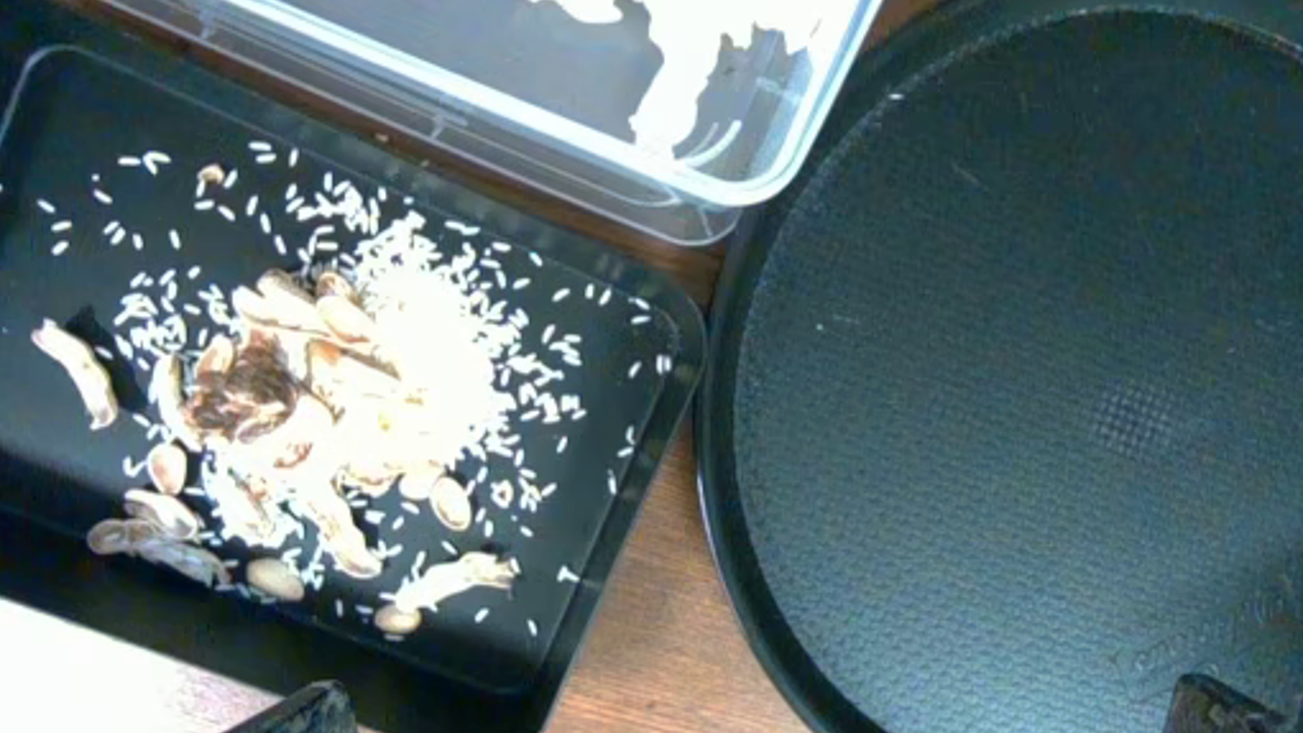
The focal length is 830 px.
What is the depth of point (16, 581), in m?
0.29
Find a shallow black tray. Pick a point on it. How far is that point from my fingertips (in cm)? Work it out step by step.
Where the fingertips would meet: at (761, 725), depth: about 9.5 cm
Shallow black tray: at (93, 98), depth: about 29.0 cm
Forward = object depth - fingertip depth = 29.0 - 9.5 = 19.5 cm
Right of the fingertips: about -23.8 cm
Down from the fingertips: about -15.1 cm
Straight-line distance = sqrt(forward^2 + right^2 + down^2) = sqrt(19.5^2 + (-23.8)^2 + (-15.1)^2) = 34.3 cm
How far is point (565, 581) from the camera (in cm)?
32.6
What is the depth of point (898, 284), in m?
0.33
